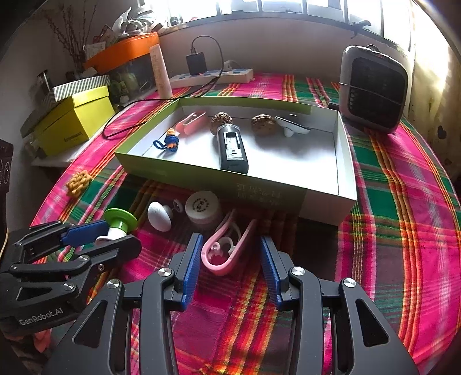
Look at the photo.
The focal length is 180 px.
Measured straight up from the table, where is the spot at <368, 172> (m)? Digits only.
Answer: 0.00
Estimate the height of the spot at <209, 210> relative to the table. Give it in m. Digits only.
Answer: 0.02
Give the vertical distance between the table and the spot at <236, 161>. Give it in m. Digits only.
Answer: 0.02
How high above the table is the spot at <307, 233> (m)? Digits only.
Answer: 0.00
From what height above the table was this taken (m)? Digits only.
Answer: 0.12
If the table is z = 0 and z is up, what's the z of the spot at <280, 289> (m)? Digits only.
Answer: 0.04
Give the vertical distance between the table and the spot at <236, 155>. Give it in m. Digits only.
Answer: 0.02
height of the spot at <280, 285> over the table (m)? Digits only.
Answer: 0.04
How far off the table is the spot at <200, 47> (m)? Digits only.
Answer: 0.10
